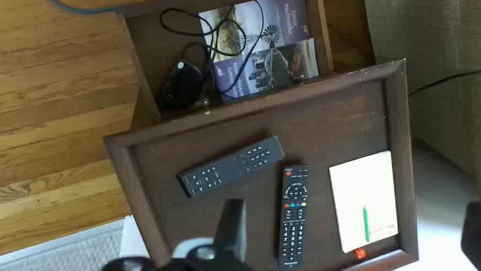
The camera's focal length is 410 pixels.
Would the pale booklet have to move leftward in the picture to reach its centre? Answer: Yes.
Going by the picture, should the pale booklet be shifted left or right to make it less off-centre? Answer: Left.
